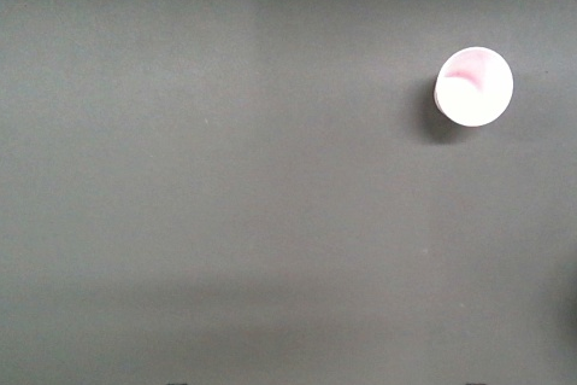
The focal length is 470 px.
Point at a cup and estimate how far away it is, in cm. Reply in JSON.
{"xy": [475, 82], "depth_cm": 53.0}
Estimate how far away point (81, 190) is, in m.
0.577
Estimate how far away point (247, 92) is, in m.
0.550
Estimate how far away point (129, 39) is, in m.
0.541
